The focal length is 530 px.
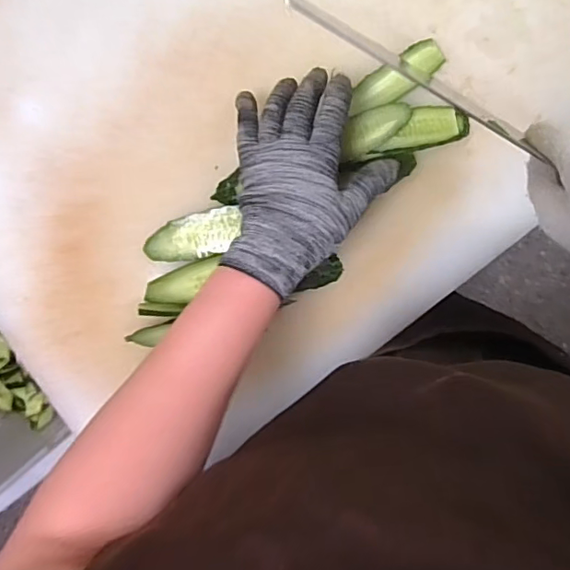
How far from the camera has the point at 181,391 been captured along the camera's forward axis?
1.075ft

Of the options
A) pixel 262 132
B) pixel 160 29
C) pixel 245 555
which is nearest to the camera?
pixel 245 555

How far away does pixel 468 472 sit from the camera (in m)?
0.214

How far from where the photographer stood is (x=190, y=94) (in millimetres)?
445

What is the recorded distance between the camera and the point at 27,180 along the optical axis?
0.468 metres

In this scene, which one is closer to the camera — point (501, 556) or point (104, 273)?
point (501, 556)

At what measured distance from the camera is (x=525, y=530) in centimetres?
18.9

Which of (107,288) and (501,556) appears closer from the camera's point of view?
(501,556)

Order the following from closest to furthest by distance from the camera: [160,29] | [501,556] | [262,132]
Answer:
1. [501,556]
2. [262,132]
3. [160,29]

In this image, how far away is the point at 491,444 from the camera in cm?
22.6

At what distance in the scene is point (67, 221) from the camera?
47.2 centimetres

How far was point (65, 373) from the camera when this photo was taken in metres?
0.492

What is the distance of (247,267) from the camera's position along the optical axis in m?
0.357

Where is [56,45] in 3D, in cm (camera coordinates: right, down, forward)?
(-20.1, -21.2, 44.6)

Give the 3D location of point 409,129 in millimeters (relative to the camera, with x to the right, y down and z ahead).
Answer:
(103, -130, 418)

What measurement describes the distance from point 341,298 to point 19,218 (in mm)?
285

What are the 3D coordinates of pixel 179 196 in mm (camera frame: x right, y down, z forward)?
(-90, -80, 460)

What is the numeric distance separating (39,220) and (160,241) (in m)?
0.109

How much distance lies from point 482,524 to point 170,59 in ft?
1.331

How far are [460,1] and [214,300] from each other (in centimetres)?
32.3

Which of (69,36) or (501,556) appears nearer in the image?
(501,556)

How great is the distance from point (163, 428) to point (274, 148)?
187mm
